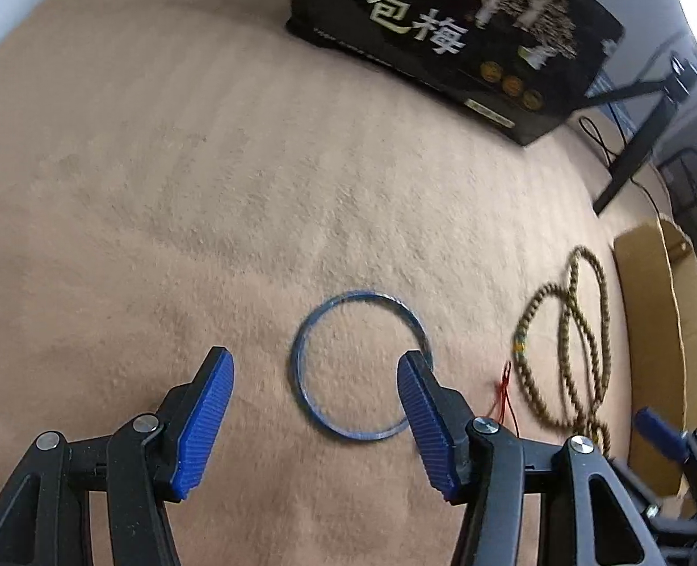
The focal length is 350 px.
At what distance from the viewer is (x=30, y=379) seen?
0.102 metres

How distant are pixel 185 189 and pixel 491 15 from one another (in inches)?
9.15

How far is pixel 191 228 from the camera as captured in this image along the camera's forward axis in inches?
5.85

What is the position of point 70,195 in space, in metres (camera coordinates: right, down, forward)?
(-0.136, -0.042, 0.129)

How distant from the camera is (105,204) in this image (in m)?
0.136

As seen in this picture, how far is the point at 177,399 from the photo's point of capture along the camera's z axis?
0.267ft

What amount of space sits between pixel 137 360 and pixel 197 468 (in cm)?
7.5

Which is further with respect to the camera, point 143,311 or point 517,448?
point 143,311

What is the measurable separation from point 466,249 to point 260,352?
0.432 feet

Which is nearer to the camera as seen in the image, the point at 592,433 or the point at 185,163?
the point at 185,163

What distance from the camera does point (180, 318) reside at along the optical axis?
13.6cm

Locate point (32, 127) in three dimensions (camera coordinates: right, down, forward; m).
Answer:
(-0.182, -0.090, 0.125)

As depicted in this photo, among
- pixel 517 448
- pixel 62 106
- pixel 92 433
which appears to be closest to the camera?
pixel 517 448

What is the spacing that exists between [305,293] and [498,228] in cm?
13.9

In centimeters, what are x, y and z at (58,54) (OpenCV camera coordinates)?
(-20.1, -16.2, 14.0)

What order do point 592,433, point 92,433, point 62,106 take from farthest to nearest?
1. point 592,433
2. point 62,106
3. point 92,433

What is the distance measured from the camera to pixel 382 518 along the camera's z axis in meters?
0.140

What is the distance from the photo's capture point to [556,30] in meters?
0.169

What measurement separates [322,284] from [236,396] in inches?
2.54

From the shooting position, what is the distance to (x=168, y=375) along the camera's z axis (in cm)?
12.8

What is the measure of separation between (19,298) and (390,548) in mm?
215

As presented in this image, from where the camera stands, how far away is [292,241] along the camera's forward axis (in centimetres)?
16.5

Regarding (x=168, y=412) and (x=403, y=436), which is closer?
(x=168, y=412)
